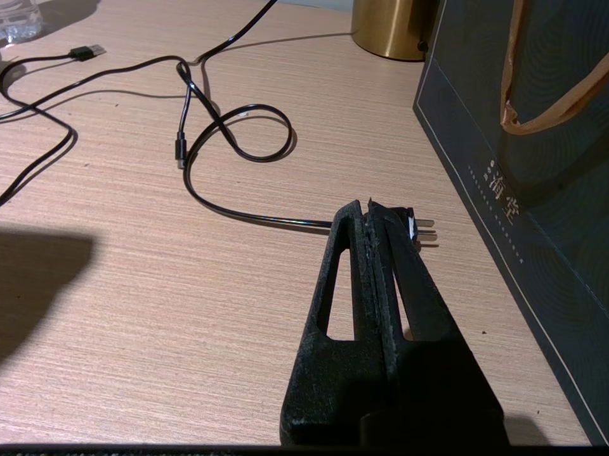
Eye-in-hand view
<question>Which has the larger depth value, the point at <587, 353> or the point at <186, 104>?</question>
<answer>Between the point at <587, 353> and the point at <186, 104>, the object deeper in the scene is the point at <186, 104>.</answer>
<question>Which has the larger depth value, the point at <45, 326> or the point at <597, 363>?</question>
<answer>Between the point at <45, 326> and the point at <597, 363>, the object deeper in the scene is the point at <45, 326>.</answer>
<question>Which has the larger depth value, the point at <217, 278> or the point at <41, 161>?</question>
<answer>Between the point at <217, 278> and the point at <41, 161>, the object deeper in the scene is the point at <41, 161>.</answer>
<question>how far between the point at <186, 104> and the point at <13, 196></question>
<answer>A string stretched from the point at <186, 104> to the point at <13, 196> would measure 143 mm.</answer>
